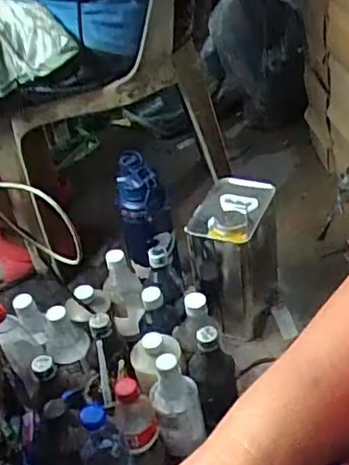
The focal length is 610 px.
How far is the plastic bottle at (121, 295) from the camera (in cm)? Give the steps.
Opposite edges: (109, 250), (138, 336)
Physical span ≈ 15.4 cm
Span in the image = sqrt((138 - 109)^2 + (336 - 250)^2) = 91 px
Distance from the camera = focal length * physical span / span in the image = 610 * 15.4 / 91 = 103.2 cm
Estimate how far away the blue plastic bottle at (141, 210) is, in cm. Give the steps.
Opposite edges: (124, 152), (147, 269)
Physical span ≈ 20.4 cm
Span in the image = sqrt((147 - 124)^2 + (269 - 152)^2) = 119 px
Distance from the camera = focal length * physical span / span in the image = 610 * 20.4 / 119 = 104.6 cm
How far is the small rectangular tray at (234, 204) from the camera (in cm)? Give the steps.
Opposite edges: (184, 231), (275, 188)
Physical span ≈ 16.5 cm
Span in the image = sqrt((275 - 184)^2 + (231 - 188)^2) = 101 px
Distance from the camera = focal length * physical span / span in the image = 610 * 16.5 / 101 = 99.7 cm
